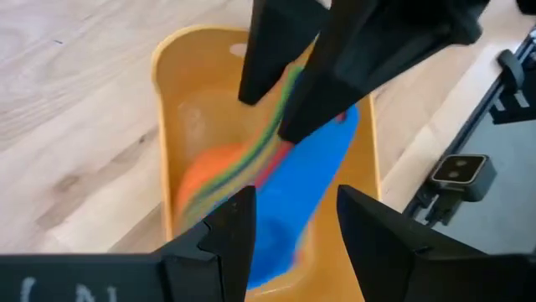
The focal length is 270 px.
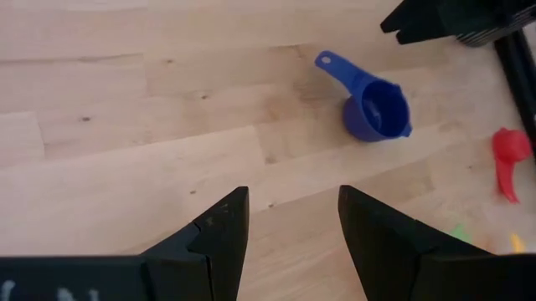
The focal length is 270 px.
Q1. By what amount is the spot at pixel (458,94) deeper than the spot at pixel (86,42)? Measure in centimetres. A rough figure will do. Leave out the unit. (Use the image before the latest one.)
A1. 15

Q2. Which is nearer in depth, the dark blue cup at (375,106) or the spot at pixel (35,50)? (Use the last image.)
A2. spot at pixel (35,50)

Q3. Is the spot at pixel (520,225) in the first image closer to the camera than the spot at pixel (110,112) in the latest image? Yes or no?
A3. no

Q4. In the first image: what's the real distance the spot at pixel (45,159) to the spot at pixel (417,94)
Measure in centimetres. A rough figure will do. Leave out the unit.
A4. 37

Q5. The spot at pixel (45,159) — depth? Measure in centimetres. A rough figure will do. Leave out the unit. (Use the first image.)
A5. 19

